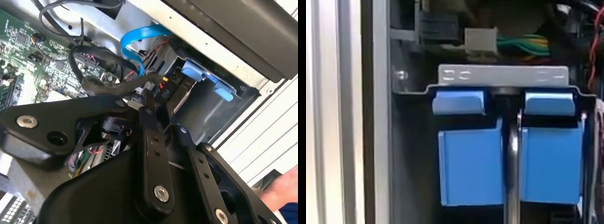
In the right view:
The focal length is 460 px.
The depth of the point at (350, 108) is 0.326 m.
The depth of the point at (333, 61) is 0.327 m.
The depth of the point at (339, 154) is 0.327 m.
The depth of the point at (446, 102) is 0.155 m.
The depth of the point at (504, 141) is 0.160 m.
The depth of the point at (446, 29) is 0.177 m.
